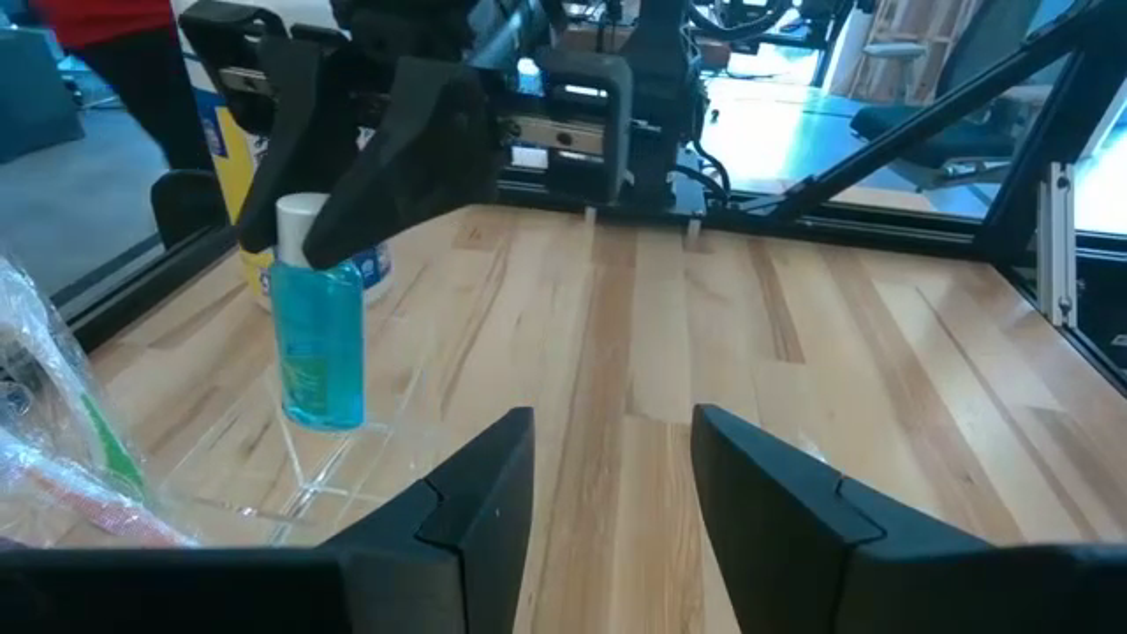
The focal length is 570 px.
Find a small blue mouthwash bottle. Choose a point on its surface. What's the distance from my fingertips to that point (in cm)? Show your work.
Where the fingertips would meet: at (620, 422), depth ≈ 11.0 cm
Small blue mouthwash bottle: at (321, 317), depth ≈ 20.0 cm
Ahead = object depth − fingertip depth = 20.0 − 11.0 = 9.0 cm
Right of the fingertips ≈ -9.6 cm
Down from the fingertips ≈ -2.1 cm
Total distance = √(ahead² + right² + down²) = √(9.0² + (-9.6)² + (-2.1)²) = 13.3 cm
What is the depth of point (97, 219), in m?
2.42
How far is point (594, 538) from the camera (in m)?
0.29
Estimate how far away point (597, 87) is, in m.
0.19
